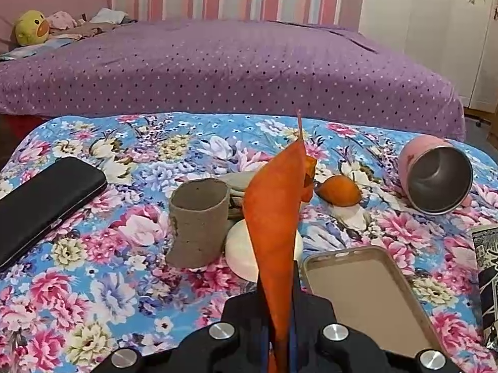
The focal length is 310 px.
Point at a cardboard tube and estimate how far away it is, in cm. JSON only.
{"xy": [197, 227], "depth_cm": 20.5}
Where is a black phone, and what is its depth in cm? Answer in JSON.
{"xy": [35, 210], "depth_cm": 22.7}
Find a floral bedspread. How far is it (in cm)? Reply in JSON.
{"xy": [25, 328], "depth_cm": 15.0}
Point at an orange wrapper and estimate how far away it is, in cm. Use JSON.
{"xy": [278, 222], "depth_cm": 8.9}
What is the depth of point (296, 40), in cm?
129.6
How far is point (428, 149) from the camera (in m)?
0.278
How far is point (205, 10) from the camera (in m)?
2.404
